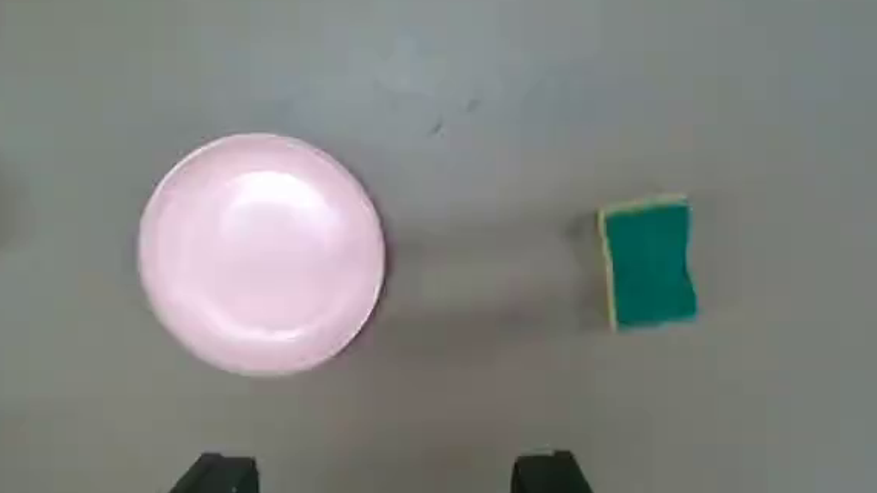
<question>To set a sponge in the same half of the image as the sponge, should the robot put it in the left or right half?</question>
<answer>Right</answer>
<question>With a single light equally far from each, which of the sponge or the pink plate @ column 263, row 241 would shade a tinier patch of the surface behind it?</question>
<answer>The sponge</answer>
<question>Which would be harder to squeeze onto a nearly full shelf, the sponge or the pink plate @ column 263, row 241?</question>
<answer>The pink plate</answer>
